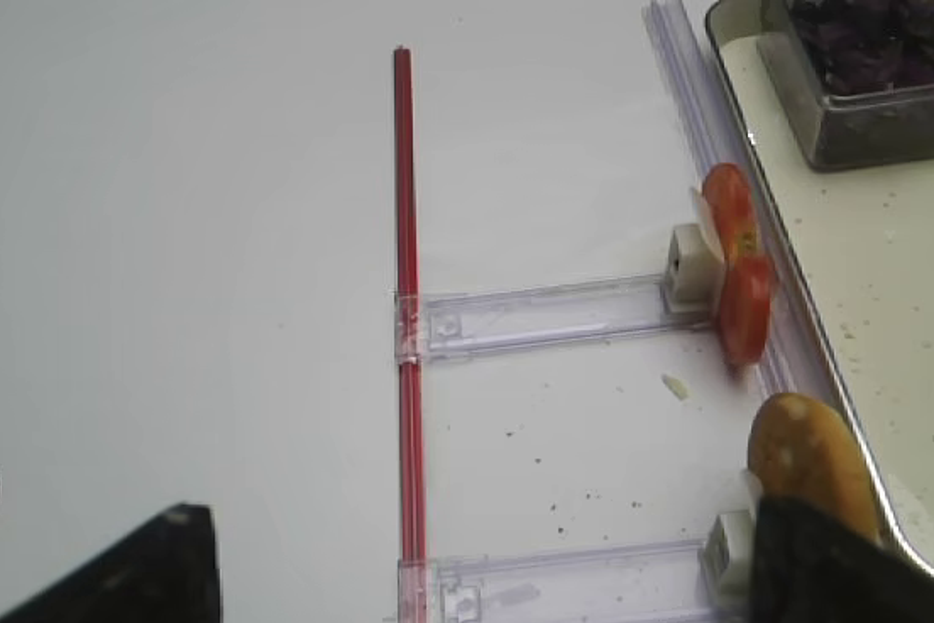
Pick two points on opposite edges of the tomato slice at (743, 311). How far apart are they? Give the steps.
Real span ≈ 4.5 cm
Edges: (740, 365), (747, 256)
Span in pixels = sqrt((747 - 740)^2 + (365 - 256)^2) = 109 px
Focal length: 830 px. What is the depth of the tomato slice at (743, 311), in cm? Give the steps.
Depth = focal length * real span / span in pixels = 830 * 4.5 / 109 = 34.3 cm
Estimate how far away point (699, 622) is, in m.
0.318
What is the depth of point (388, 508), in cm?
35.9
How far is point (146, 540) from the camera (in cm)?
10.3
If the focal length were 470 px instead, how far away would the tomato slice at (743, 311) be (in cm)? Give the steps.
Depth = focal length * real span / span in pixels = 470 * 4.5 / 109 = 19.4 cm
